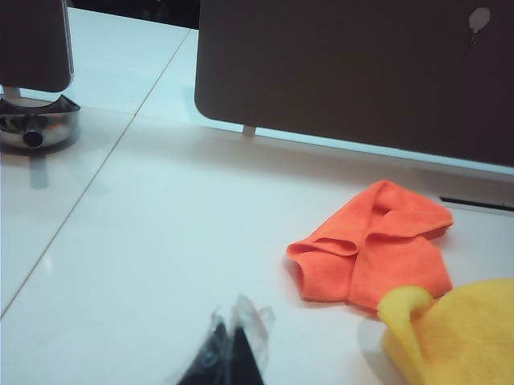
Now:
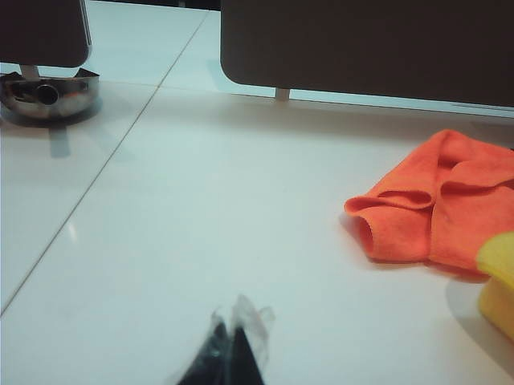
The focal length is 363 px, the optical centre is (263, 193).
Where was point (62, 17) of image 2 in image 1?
[47, 49]
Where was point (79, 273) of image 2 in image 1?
[53, 303]
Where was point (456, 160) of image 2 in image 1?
[388, 209]
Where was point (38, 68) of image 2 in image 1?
[21, 90]
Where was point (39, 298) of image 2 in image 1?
[20, 325]
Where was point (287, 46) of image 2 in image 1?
[255, 91]
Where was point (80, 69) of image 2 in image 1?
[61, 95]
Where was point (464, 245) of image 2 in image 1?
[378, 290]
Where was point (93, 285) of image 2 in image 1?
[65, 314]
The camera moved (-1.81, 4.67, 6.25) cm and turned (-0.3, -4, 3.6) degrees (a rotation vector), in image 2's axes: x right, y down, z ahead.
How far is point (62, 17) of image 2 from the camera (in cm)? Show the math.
In image 1: (47, 49)
Lens distortion: small
With the camera's turn undone = (47, 49) rotated by (0.3, 4, -3.6) degrees = (71, 65)
Shift in y = 65 - 17 = 48 px
Pixels from centre = 65 - 193 = -128 px
Depth = (focal length * move down - pixels from centre * move ahead) / shift = (363 * 4.67 - (-128) * 6.25) / 48 = (1695.21 - (-800)) / 48 = 2495.21 / 48 = 52.0 cm
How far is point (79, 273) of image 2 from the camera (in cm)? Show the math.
In image 1: (53, 303)
Lens distortion: small
With the camera's turn undone = (53, 303) rotated by (0.3, 4, -3.6) degrees = (93, 309)
Shift in y = 309 - 273 = 36 px
Pixels from centre = 309 - 193 = 116 px
Depth = (focal length * move down - pixels from centre * move ahead) / shift = (363 * 4.67 - 116 * 6.25) / 36 = (1695.21 - 725) / 36 = 970.21 / 36 = 27.0 cm
